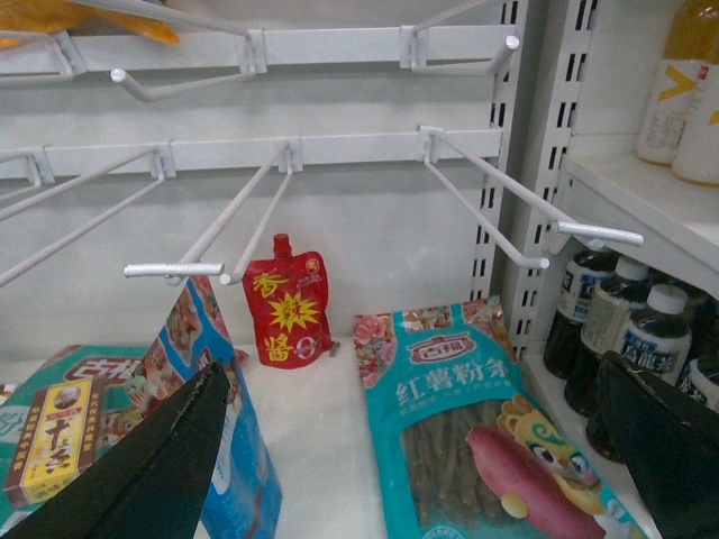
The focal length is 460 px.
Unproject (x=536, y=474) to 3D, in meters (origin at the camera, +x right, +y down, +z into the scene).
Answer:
(0.141, 0.163, 0.382)

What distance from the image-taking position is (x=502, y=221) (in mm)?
590

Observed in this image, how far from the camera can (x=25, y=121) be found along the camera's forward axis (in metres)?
0.442

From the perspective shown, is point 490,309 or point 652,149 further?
point 490,309

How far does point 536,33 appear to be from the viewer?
0.479 metres

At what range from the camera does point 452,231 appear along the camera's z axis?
56.7 centimetres

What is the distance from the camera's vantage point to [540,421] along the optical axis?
436mm

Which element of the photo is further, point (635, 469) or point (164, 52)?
point (164, 52)

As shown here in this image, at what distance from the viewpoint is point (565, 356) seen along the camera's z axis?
592 mm

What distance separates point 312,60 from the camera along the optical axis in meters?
0.417

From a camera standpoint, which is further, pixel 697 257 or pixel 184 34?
pixel 184 34

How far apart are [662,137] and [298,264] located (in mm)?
405

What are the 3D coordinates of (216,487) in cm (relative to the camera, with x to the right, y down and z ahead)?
(-10.1, 13.6, 29.7)

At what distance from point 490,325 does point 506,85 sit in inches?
11.15

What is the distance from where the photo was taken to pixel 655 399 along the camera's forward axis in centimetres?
8.2

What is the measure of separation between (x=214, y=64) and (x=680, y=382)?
0.524 m

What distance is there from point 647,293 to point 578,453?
0.595ft

